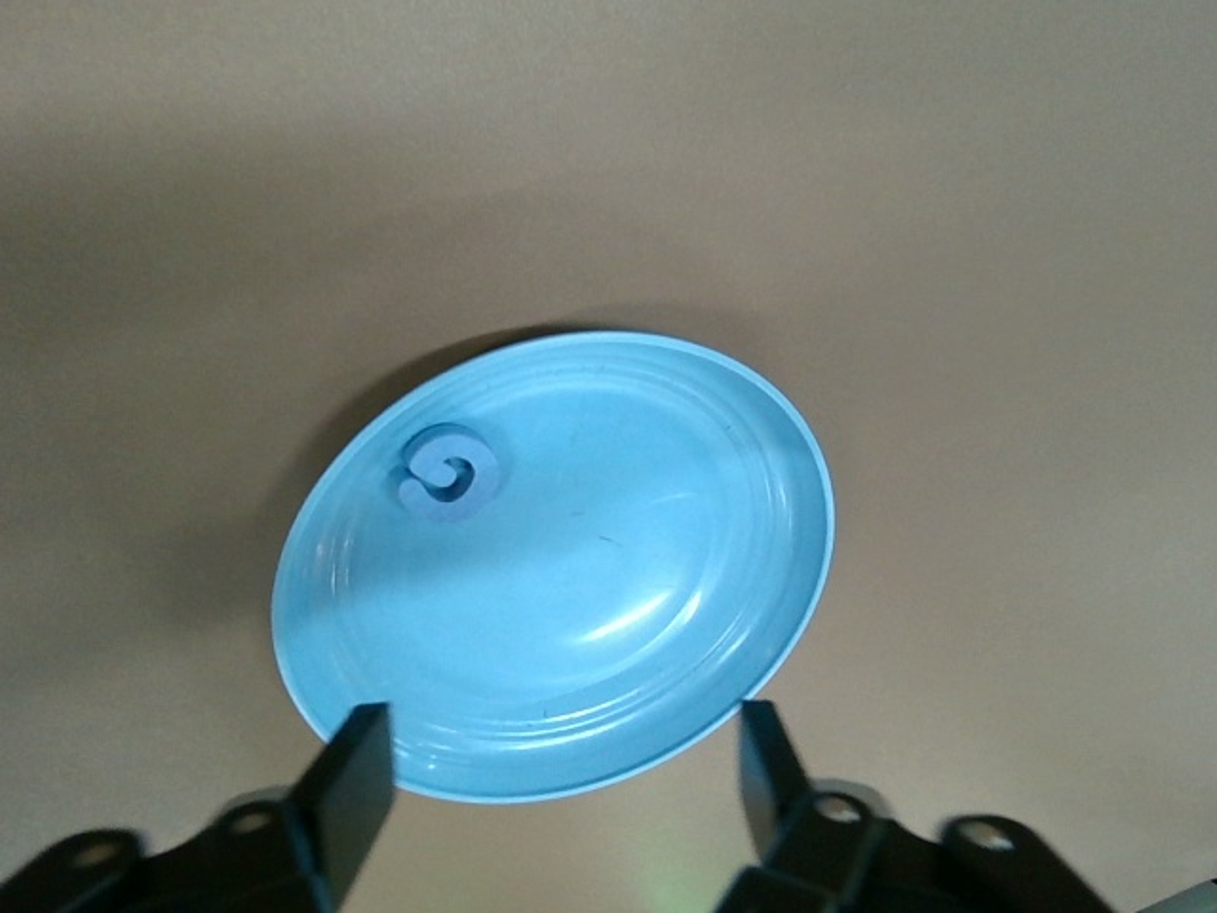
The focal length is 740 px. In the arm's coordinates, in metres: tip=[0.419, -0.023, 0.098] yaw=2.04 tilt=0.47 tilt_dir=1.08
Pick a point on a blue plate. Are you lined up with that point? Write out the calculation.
Blue plate: pixel (628, 628)
Going straight down, the gripper lands at: (493, 498)
Gap right in the picture ≈ 0.048 m
Gap up in the picture ≈ -0.070 m
Picture right, in the arm's axes = (cos(yaw), sin(yaw)) = (cos(2.04), sin(2.04)) = (-0.452, 0.892)
Picture up, in the arm's axes = (-sin(yaw), cos(yaw)) = (-0.892, -0.452)
Move = gap right * picture right + gap up * picture up = 0.048 * (-0.452, 0.892) + (-0.070) * (-0.892, -0.452) = (0.041, 0.074) m
New position = tip + move = (0.419, -0.023) + (0.041, 0.074) = (0.460, 0.051) m
Length of the move = sqrt(0.041^2 + 0.074^2) = 0.085 m
Lined up (within 0.02 m)? 0.085 >= 0.02, so no
